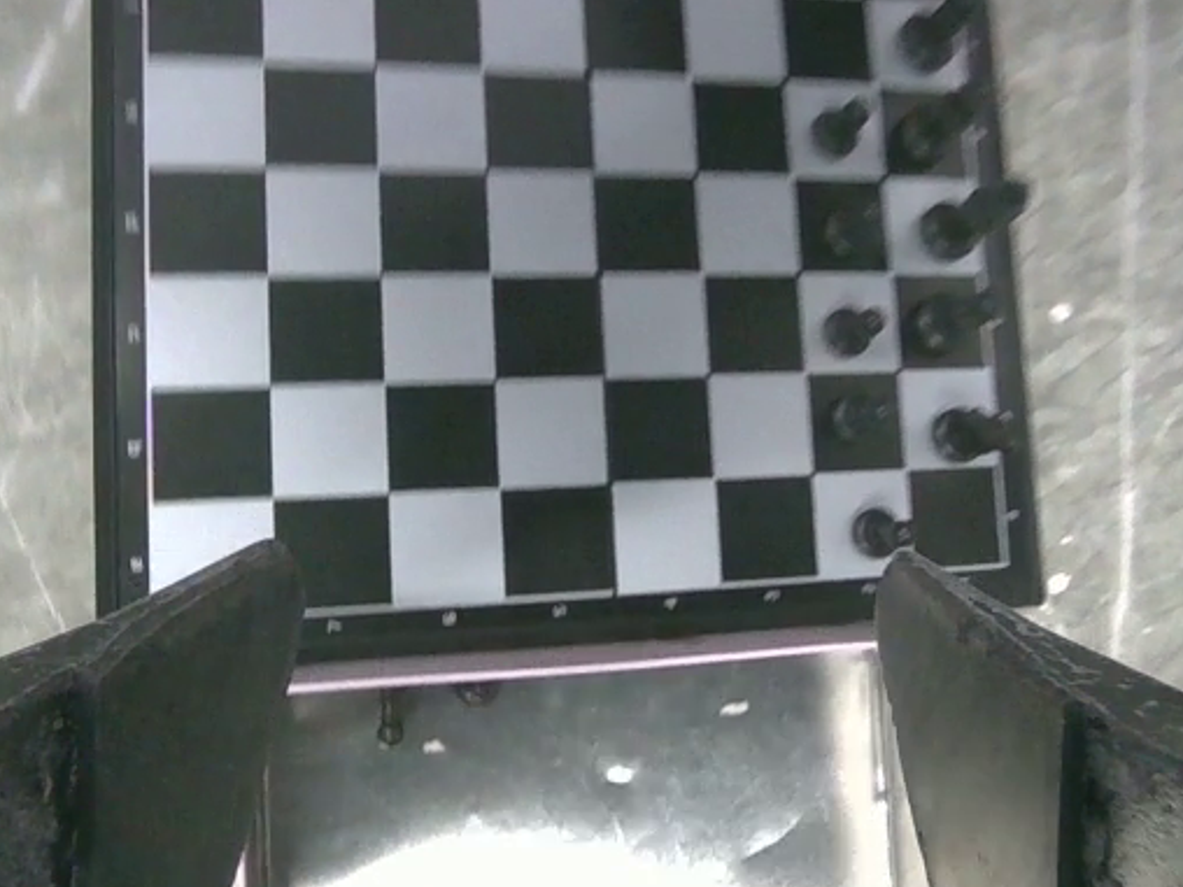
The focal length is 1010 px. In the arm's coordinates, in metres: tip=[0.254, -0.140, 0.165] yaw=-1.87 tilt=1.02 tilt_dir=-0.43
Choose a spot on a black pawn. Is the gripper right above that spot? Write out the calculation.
Black pawn: pixel (837, 124)
Where the gripper would land: (500, 561)
Gap right in the picture ≈ 0.102 m
Gap up in the picture ≈ 0.138 m
Picture right, in the arm's axes = (cos(yaw), sin(yaw)) = (cos(-1.87), sin(-1.87)) = (-0.295, -0.956)
Picture up, in the arm's axes = (-sin(yaw), cos(yaw)) = (0.956, -0.295)
Move = gap right × picture right + gap up × picture up = 0.102 × (-0.295, -0.956) + 0.138 × (0.956, -0.295) = (0.102, -0.138) m
Goal = tip + move = (0.254, -0.140) + (0.102, -0.138) = (0.356, -0.278) m
Distance to move = √(0.102² + (-0.138)²) = 0.172 m
Lined up (within 0.02 m)? 0.172 ≥ 0.02, so no
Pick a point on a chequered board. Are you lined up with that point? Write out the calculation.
Chequered board: pixel (501, 280)
Where the gripper would land: (500, 561)
Gap right in the picture ≈ -0.001 m
Gap up in the picture ≈ 0.082 m
Picture right, in the arm's axes = (cos(yaw), sin(yaw)) = (cos(-1.87), sin(-1.87)) = (-0.295, -0.956)
Picture up, in the arm's axes = (-sin(yaw), cos(yaw)) = (0.956, -0.295)
Move = gap right × picture right + gap up × picture up = -0.001 × (-0.295, -0.956) + 0.082 × (0.956, -0.295) = (0.079, -0.023) m
Goal = tip + move = (0.254, -0.140) + (0.079, -0.023) = (0.333, -0.163) m
Distance to move = √(0.079² + (-0.023)²) = 0.082 m
Lined up (within 0.02 m)? 0.082 ≥ 0.02, so no
